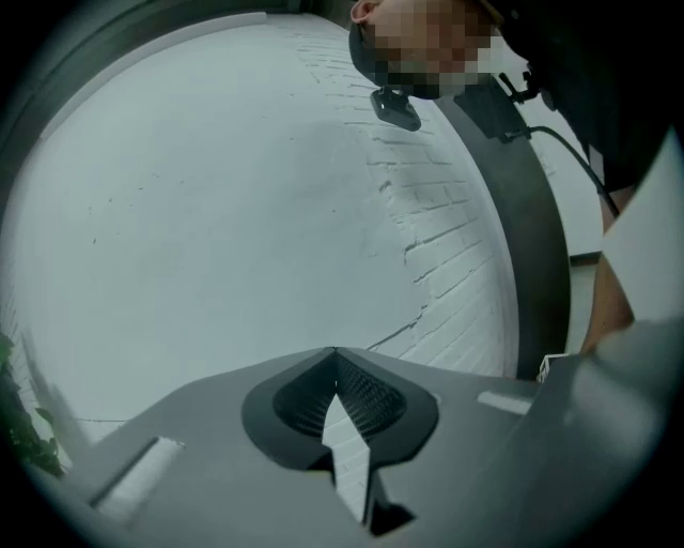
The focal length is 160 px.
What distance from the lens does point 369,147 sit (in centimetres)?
30.2

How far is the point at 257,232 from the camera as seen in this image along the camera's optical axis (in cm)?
22.4

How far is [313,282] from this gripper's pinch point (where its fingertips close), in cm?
14.6

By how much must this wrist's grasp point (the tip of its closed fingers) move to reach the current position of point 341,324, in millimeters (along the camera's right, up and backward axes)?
(-9, -31, -137)

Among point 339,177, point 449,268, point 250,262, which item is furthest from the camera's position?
point 449,268

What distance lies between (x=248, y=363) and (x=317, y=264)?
0.606 feet

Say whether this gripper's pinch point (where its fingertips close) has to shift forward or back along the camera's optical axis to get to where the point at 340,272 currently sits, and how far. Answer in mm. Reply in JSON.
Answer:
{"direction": "forward", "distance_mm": 146}

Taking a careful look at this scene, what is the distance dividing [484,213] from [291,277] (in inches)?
24.40

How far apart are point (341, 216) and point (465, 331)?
402 millimetres

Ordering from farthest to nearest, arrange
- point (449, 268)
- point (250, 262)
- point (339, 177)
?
1. point (449, 268)
2. point (339, 177)
3. point (250, 262)

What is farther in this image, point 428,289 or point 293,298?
point 428,289

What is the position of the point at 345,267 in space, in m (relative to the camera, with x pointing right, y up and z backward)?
(0.006, 0.007, -0.259)

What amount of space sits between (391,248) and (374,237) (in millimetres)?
40

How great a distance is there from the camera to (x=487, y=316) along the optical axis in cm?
37.8

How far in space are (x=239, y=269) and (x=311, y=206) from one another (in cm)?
14.9

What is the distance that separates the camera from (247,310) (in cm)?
21.0

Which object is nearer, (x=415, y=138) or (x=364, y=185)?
(x=364, y=185)

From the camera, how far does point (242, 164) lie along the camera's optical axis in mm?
222

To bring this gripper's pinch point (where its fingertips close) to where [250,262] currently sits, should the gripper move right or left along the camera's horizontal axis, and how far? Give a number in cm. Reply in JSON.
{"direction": "left", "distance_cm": 14.2}

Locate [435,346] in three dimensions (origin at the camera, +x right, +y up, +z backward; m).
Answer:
(0.198, -0.159, -0.296)

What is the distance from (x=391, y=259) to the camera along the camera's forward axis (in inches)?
11.24

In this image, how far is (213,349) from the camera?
187mm

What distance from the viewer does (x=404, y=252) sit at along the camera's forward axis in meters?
0.296

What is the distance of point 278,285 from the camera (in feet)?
0.743

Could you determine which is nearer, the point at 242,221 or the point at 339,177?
the point at 242,221

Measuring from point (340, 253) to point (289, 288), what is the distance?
0.320 ft

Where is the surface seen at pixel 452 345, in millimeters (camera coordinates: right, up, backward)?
(257, -173, -314)
